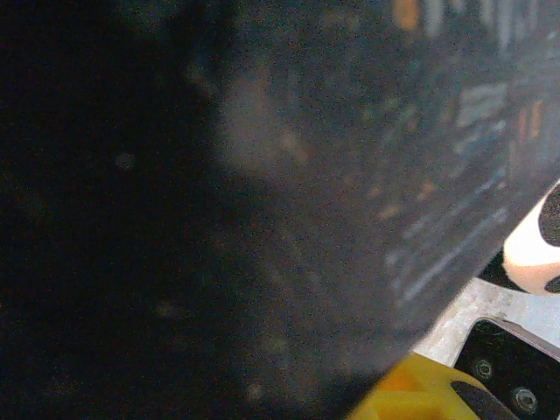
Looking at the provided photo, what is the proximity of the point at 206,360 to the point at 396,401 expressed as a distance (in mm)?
34

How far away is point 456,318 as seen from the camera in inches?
11.62

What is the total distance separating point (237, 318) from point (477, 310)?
35.8 centimetres

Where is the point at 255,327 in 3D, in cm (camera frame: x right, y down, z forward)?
(-0.3, 1.5, 4.6)

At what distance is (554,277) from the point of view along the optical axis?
158 millimetres

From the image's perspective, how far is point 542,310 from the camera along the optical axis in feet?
1.67

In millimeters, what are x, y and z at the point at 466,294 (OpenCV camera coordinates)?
(169, 72, 300)

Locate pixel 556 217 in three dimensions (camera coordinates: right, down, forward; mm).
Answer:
(113, 2, 136)

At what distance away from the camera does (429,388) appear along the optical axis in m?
0.06

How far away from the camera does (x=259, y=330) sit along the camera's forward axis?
4.6 cm

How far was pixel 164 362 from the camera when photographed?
0.138 ft

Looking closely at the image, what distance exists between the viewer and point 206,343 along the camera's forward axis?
44 millimetres

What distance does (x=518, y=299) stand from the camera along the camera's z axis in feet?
1.44

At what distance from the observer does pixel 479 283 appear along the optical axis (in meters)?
0.32
